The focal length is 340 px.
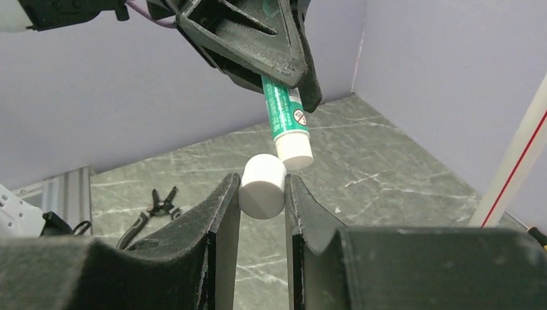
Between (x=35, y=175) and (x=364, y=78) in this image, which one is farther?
(x=364, y=78)

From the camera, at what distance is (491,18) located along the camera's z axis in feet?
1.765

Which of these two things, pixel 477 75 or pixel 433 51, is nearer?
pixel 477 75

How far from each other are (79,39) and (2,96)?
17.4 centimetres

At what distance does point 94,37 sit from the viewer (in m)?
0.612

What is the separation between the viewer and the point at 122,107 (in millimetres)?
719

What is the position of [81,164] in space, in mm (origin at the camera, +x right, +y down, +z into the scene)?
(-430, 21, 762)

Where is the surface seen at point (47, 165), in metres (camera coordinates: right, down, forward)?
(-0.487, 0.023, 0.733)

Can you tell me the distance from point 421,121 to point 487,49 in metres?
0.227

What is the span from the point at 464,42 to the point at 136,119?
0.680 meters

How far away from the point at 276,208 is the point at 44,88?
0.672 meters

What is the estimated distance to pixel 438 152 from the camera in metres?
0.739

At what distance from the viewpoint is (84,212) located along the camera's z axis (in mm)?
674

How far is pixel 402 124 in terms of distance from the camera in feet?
2.693

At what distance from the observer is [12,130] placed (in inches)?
25.81

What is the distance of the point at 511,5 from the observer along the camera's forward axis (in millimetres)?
502

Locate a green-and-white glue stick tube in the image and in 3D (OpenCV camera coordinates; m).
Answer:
[282,119], at (0.005, -0.018, 0.172)

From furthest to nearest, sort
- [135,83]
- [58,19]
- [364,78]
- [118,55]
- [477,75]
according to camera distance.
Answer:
[364,78]
[135,83]
[118,55]
[477,75]
[58,19]
